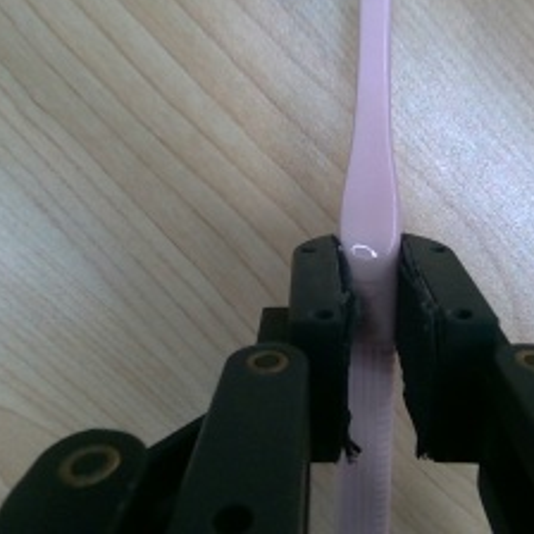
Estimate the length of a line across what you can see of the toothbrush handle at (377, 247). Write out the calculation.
Physical size: about 1.0 cm
Opposite edges: (341, 247), (399, 248)
Apparent size = sqrt((399 - 341)^2 + (248 - 247)^2) = 58 px
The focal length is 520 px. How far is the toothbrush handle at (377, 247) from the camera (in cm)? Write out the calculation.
Depth = focal length * physical size / apparent size = 520 * 1.0 / 58 = 9.0 cm
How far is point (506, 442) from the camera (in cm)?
6.8
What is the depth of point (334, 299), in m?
0.080
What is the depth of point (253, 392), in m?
0.065
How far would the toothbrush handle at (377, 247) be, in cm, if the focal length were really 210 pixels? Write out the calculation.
Depth = focal length * physical size / apparent size = 210 * 1.0 / 58 = 3.6 cm
